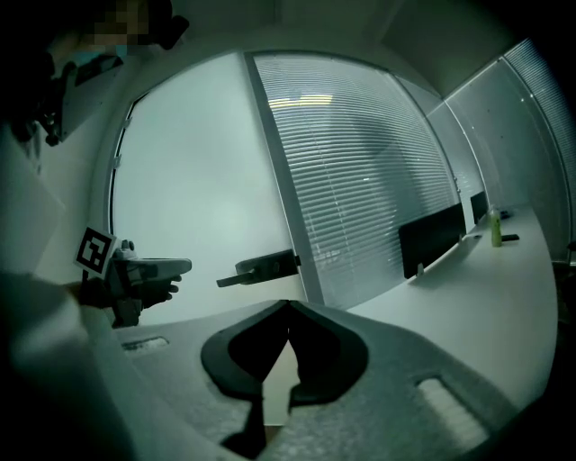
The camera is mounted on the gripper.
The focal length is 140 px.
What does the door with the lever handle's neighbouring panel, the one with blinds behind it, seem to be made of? It looks like clear glass.
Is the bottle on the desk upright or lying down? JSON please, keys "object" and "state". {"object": "bottle", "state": "upright"}
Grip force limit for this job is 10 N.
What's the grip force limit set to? The grip force limit is 10 N.
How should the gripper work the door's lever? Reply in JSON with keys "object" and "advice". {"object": "door lever", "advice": "Close the jaws around the lever or press on its free end, turn it gently, and don't force it if it resists."}
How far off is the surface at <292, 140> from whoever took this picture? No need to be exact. 48 centimetres from the camera.
